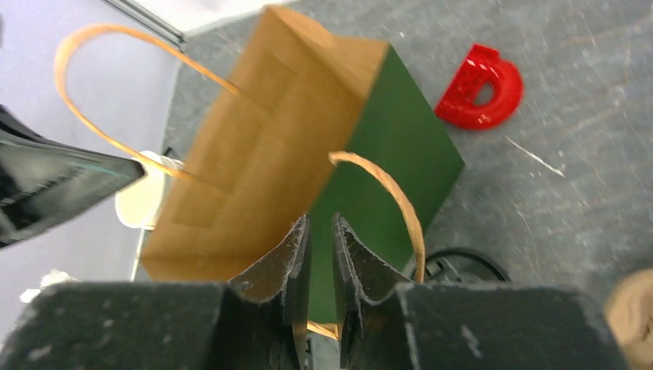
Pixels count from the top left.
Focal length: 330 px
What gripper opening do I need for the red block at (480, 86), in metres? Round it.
I'd estimate 0.08 metres.
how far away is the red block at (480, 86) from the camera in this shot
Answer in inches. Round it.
Close to 16 inches.
